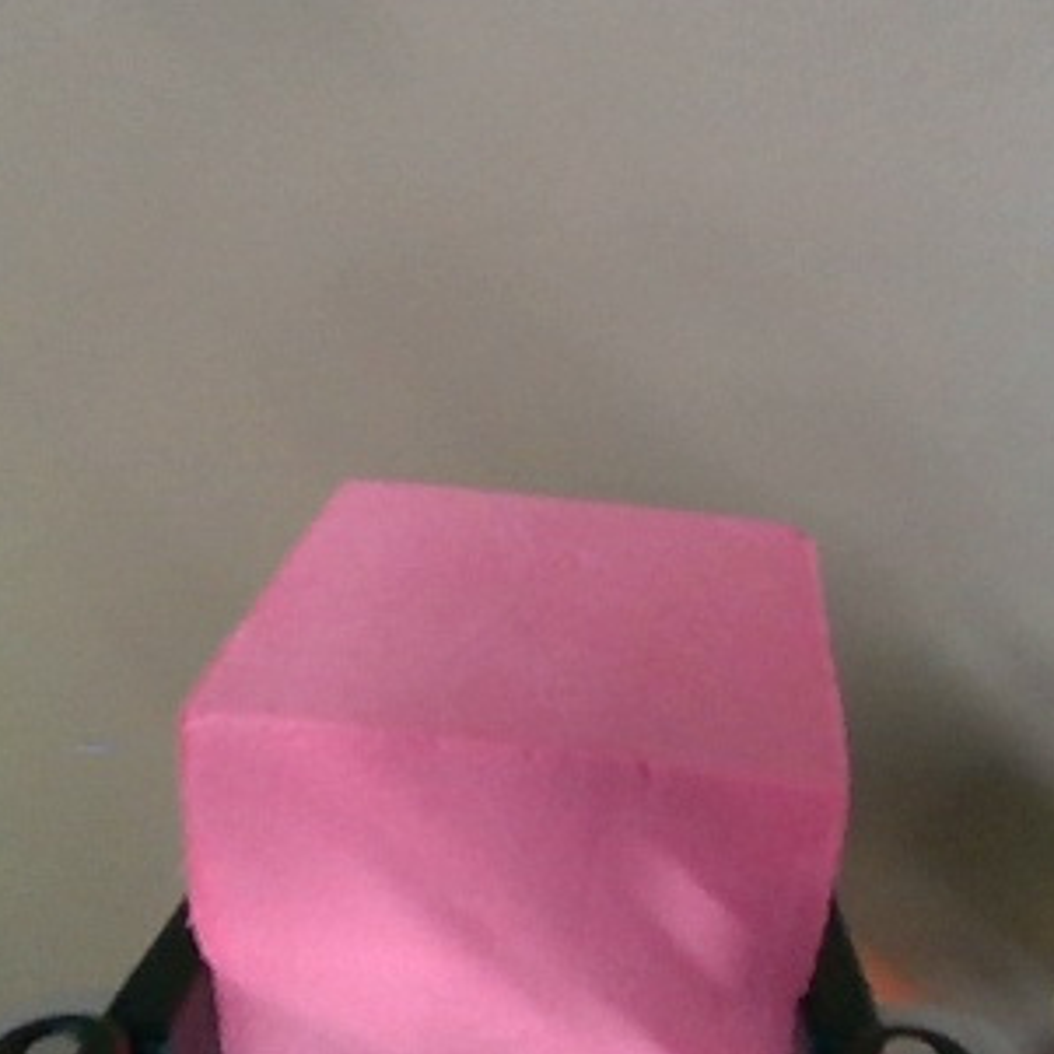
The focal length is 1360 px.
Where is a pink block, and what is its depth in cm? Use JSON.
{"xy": [516, 765], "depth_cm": 11.3}
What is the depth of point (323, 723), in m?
0.12
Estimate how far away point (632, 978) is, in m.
0.12
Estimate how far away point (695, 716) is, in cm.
12.0
